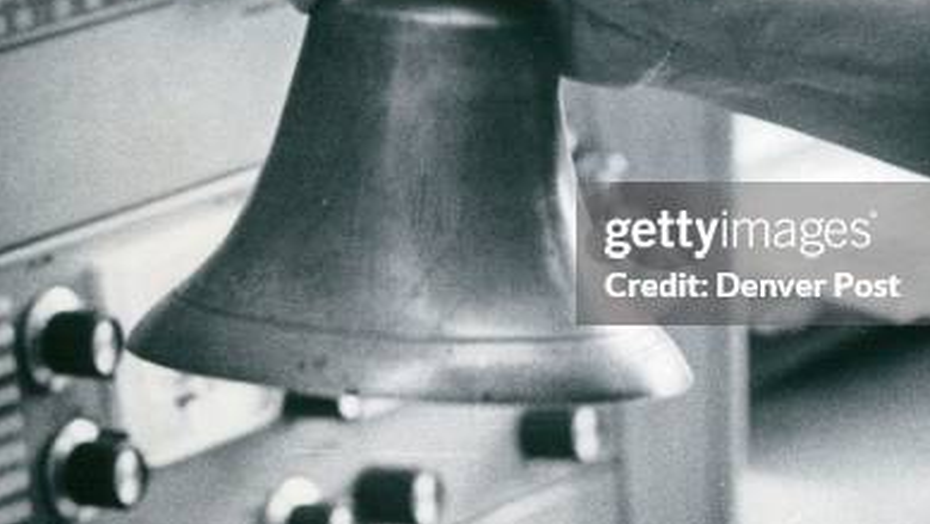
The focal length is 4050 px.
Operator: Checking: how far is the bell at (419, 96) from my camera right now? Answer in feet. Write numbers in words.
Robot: Four feet
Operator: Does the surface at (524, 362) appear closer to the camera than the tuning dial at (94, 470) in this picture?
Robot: Yes
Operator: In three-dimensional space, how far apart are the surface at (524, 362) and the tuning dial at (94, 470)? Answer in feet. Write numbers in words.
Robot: One foot
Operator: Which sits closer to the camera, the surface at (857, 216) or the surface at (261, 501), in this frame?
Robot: The surface at (261, 501)
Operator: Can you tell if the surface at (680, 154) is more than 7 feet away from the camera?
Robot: No
